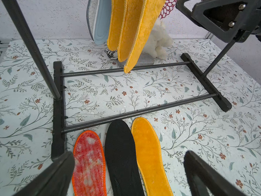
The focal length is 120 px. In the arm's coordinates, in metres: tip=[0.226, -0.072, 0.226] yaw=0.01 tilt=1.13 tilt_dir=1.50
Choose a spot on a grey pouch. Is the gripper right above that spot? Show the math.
Grey pouch: pixel (144, 59)
Spot straight below the gripper: (117, 175)
Offset right in the picture ≈ 0.089 m
Offset up in the picture ≈ 0.388 m
Picture right, in the arm's axes = (cos(yaw), sin(yaw)) = (cos(0.01), sin(0.01)) = (1.000, 0.010)
Picture up, in the arm's axes = (-sin(yaw), cos(yaw)) = (-0.010, 1.000)
Move = offset right × picture right + offset up × picture up = 0.089 × (1.000, 0.010) + 0.388 × (-0.010, 1.000) = (0.085, 0.389) m
Goal = tip + move = (0.226, -0.072) + (0.085, 0.389) = (0.311, 0.317) m
Length of the move = √(0.085² + 0.389²) = 0.398 m
Lined up (within 0.02 m)? 0.398 ≥ 0.02, so no
